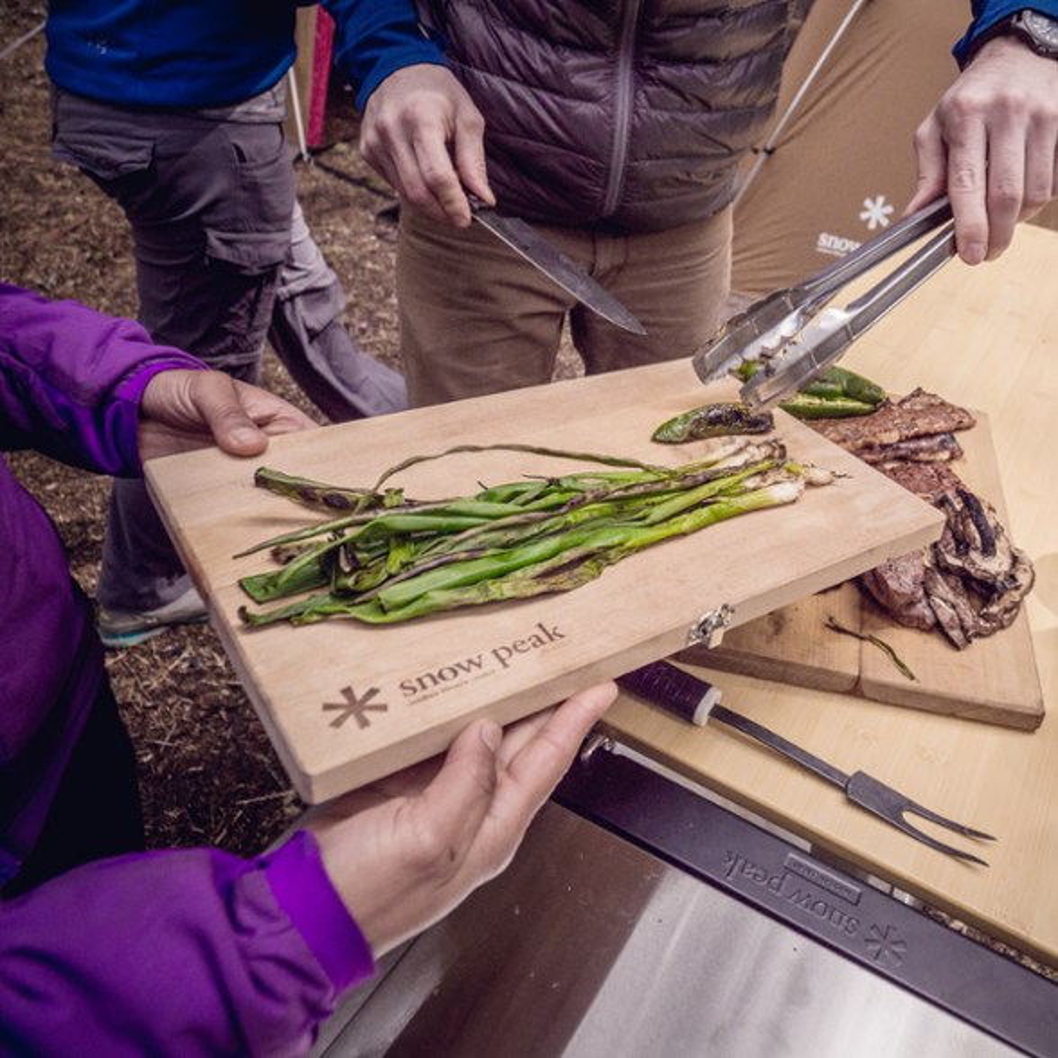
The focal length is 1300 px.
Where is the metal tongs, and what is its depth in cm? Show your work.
Position in the image: (815, 330)
Opposite edges: (702, 380), (952, 224)
Span in the image = √((952 - 702)² + (380 - 224)²) = 295 px
Physical span ≈ 18.2 cm
Distance = focal length · physical span / span in the image = 1300 · 18.2 / 295 = 80.2 cm
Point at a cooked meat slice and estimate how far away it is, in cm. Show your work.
Position in the image: (896, 421)
Opposite edges: (823, 434), (967, 411)
Span in the image = √((967 - 823)² + (434 - 411)²) = 146 px
Physical span ≈ 10.5 cm
Distance = focal length · physical span / span in the image = 1300 · 10.5 / 146 = 93.5 cm
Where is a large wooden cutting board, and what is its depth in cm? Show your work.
Position in the image: (524, 643)
Opposite edges: (216, 627), (929, 508)
Span in the image = √((929 - 216)² + (627 - 508)²) = 723 px
Physical span ≈ 40.0 cm
Distance = focal length · physical span / span in the image = 1300 · 40.0 / 723 = 71.9 cm
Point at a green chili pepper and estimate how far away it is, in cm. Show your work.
Position in the image: (713, 423)
Opposite edges: (652, 434), (771, 414)
Span in the image = √((771 - 652)² + (434 - 414)²) = 121 px
Physical span ≈ 7.8 cm
Distance = focal length · physical span / span in the image = 1300 · 7.8 / 121 = 83.8 cm
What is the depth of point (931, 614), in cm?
78.8
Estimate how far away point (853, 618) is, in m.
0.802
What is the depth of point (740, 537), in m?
0.764
